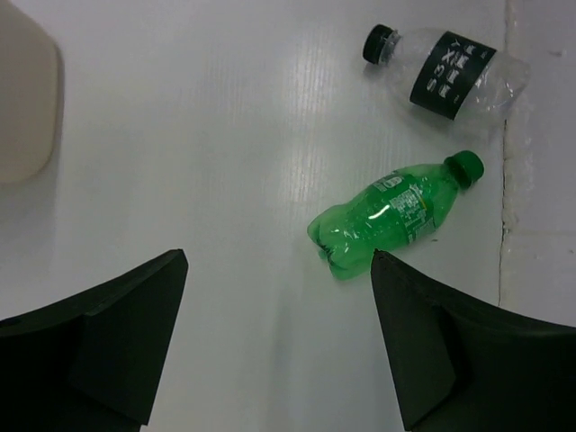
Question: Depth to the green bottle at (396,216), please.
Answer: 11.0 inches

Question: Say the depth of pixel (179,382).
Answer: 13.8 inches

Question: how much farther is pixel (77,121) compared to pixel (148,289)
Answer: 10.5 inches

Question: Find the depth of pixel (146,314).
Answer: 4.4 inches

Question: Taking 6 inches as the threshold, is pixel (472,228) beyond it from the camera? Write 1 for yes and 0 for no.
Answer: 1

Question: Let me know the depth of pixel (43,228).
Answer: 15.0 inches

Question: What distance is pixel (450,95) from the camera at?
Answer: 11.0 inches

